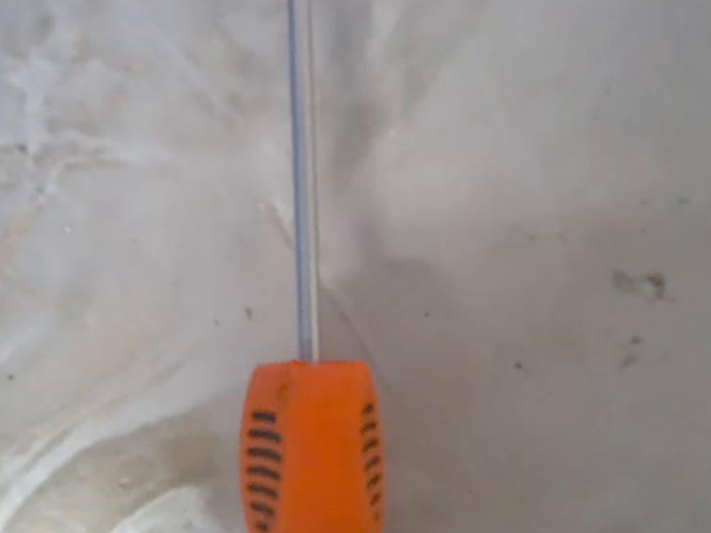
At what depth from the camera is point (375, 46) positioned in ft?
0.315

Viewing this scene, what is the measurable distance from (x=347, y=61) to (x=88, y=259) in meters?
0.046

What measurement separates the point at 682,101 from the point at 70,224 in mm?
89

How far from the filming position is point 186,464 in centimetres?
9.6

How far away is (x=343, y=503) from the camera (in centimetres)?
7.8

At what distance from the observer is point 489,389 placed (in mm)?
96

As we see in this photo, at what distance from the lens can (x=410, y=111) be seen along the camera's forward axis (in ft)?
0.315

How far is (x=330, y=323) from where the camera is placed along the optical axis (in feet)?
0.314

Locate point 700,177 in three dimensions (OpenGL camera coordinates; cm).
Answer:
(4.8, 1.1, -9.6)

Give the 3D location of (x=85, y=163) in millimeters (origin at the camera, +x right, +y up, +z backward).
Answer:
(-39, 14, -96)

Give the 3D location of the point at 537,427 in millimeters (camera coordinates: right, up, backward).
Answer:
(27, -23, -96)

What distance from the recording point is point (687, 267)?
96mm

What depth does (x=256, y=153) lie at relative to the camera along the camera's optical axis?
96mm

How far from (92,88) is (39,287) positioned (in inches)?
1.11

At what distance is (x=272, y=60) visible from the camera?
0.096 m

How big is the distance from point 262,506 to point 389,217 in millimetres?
42

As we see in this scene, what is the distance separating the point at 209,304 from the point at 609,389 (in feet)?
0.197

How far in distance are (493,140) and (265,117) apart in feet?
0.107
